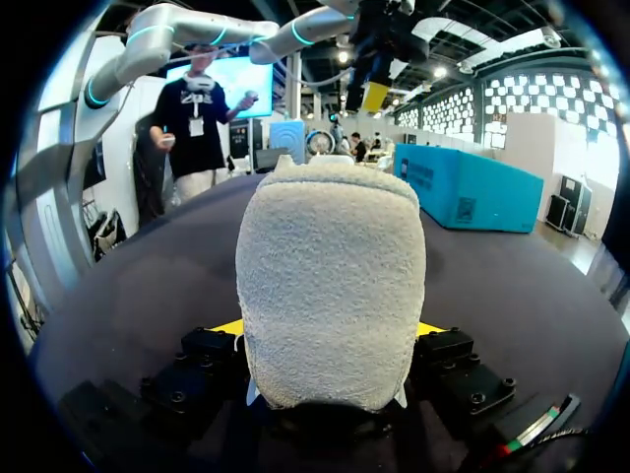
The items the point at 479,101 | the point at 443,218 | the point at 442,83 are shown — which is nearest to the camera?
the point at 443,218

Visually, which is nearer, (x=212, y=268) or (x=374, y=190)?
(x=374, y=190)

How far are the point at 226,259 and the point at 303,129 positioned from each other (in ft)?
10.024

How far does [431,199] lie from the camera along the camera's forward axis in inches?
14.82

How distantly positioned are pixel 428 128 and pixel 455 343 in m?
8.275

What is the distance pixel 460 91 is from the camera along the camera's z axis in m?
4.659

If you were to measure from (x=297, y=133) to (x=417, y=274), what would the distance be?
319.0 centimetres

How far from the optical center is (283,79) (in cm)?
507.2

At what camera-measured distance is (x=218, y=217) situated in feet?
1.224

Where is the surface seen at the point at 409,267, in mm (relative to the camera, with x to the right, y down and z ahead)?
(25, 8, 61)

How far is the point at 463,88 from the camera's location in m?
4.489

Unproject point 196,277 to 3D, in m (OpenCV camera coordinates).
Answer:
(-0.151, 0.040, 0.200)

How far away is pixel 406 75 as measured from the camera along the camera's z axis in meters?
5.023

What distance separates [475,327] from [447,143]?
7.667 meters

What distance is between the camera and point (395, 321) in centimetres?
5.9

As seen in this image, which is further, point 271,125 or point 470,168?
point 271,125

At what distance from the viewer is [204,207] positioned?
0.438 meters

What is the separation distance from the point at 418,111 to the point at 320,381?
28.538 feet

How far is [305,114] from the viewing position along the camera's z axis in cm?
612.7

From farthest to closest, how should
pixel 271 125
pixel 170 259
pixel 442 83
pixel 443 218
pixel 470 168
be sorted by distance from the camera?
pixel 442 83 > pixel 271 125 > pixel 443 218 > pixel 470 168 > pixel 170 259

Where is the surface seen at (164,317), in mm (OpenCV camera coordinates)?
(-154, 71, 140)

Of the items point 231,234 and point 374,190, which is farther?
point 231,234

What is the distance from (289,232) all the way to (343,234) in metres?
0.016
